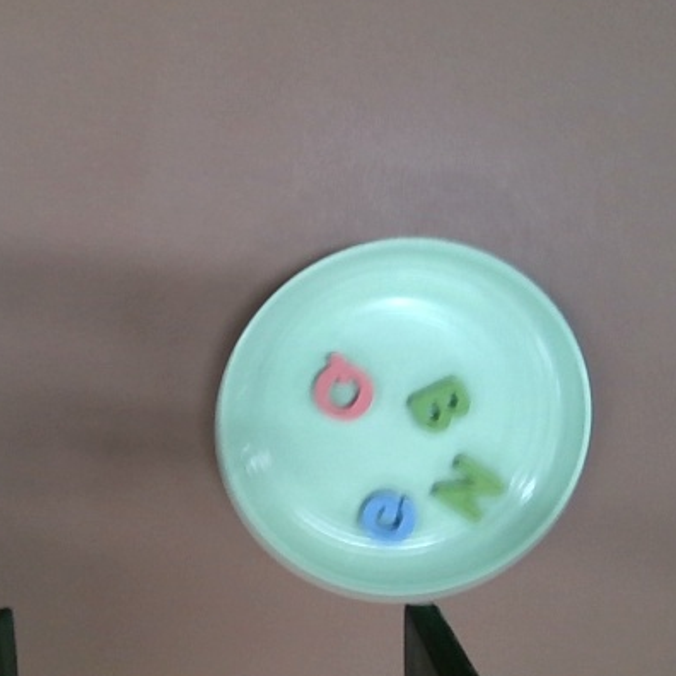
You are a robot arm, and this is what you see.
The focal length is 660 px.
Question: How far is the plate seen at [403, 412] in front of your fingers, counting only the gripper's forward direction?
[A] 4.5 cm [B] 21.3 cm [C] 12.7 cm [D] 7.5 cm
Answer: [B] 21.3 cm

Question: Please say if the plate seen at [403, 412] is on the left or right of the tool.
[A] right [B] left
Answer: [A] right

